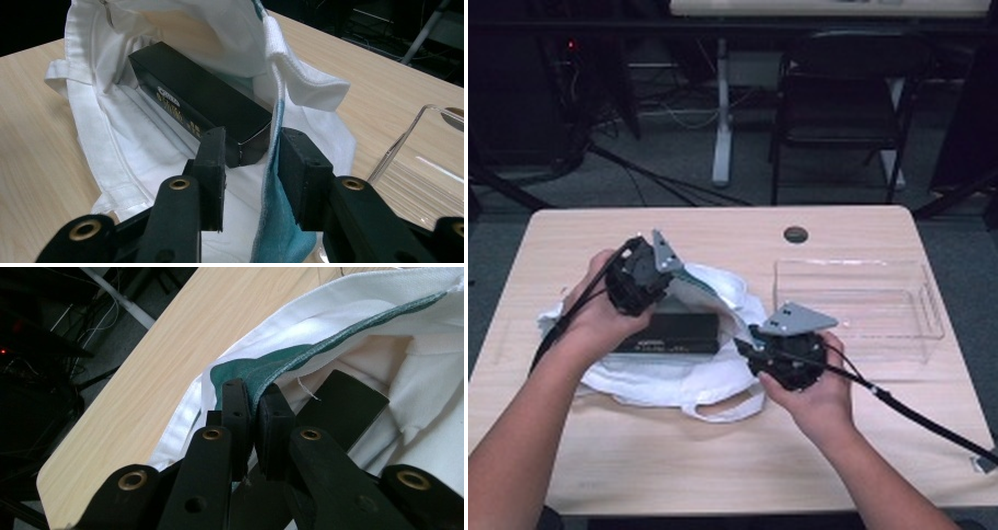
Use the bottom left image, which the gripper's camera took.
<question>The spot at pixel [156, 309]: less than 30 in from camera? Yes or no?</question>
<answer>no</answer>
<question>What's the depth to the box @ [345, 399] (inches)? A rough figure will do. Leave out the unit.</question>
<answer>7</answer>
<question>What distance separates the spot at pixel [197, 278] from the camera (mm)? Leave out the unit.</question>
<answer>401</answer>
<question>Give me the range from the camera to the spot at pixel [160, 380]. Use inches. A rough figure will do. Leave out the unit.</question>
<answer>14</answer>
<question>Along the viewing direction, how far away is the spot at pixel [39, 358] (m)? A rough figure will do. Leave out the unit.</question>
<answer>1.54</answer>
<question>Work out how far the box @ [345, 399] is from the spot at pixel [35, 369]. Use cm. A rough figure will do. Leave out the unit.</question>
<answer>192</answer>
